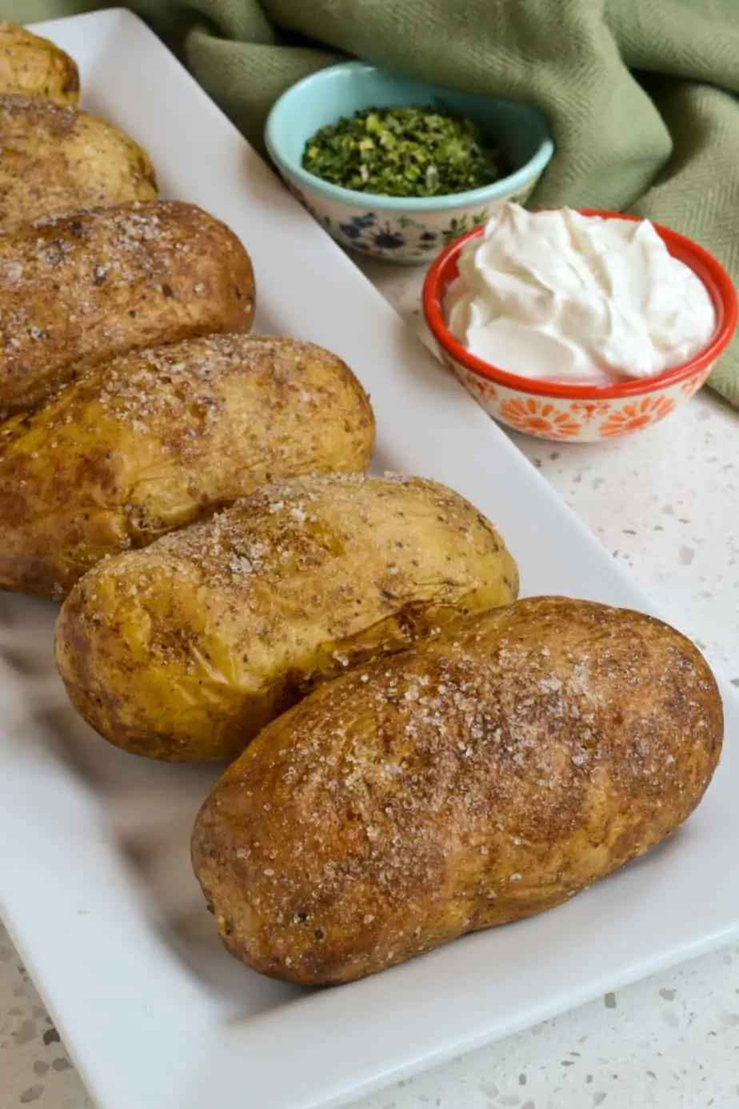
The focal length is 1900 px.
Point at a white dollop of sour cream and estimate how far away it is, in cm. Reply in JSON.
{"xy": [577, 299], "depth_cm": 54.4}
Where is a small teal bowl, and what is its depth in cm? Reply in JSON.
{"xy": [400, 213], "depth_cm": 59.3}
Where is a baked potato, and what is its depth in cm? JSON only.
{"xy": [454, 789], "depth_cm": 42.1}
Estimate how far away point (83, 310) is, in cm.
51.8
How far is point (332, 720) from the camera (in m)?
0.43
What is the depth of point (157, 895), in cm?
45.5
